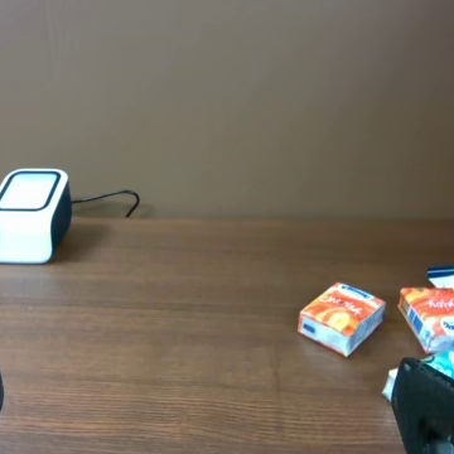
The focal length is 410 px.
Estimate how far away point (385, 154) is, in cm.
59.4
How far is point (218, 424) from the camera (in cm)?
30.2
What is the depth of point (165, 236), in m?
0.583
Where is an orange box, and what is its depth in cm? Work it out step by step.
Pixel: (341, 317)
Edge pixels: (312, 302), (371, 331)
Apparent size = √((371 - 312)² + (331 - 302)²) = 66 px
Real size ≈ 5.8 cm
Distance from the camera = focal length × real size / apparent size = 410 × 5.8 / 66 = 36.0 cm
